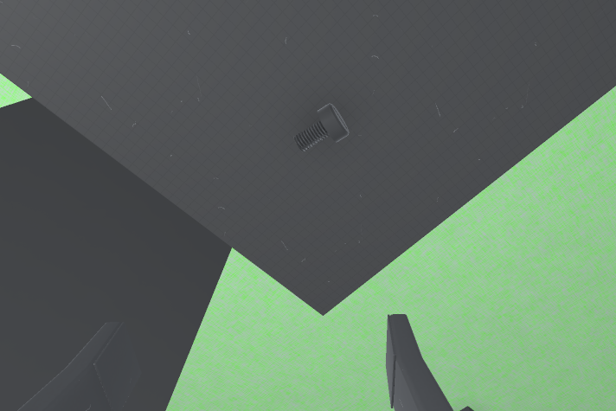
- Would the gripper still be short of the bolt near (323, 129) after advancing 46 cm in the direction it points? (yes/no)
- No.
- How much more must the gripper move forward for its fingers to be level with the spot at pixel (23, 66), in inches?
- About 9.7 in along the axis.
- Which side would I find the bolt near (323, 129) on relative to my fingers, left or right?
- Pretty sure it's right.
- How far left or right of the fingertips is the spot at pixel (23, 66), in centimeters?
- Something like 22.3 cm to the left.
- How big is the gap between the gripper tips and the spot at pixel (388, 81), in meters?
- Estimated at 0.263 m.
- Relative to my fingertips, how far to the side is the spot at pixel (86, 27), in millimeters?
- 166 mm to the left.
